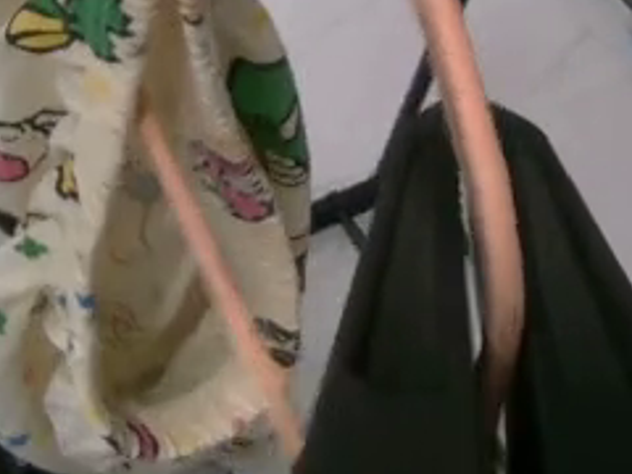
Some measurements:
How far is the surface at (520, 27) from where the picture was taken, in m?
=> That's 1.553 m.
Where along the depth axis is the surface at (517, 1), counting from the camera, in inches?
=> Close to 62.5 in.
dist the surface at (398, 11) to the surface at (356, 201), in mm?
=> Estimated: 420 mm.
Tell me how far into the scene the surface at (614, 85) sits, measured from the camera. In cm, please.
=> Depth: 152.2 cm.
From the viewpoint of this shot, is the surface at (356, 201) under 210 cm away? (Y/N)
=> Y
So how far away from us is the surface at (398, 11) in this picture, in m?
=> Approximately 1.486 m.
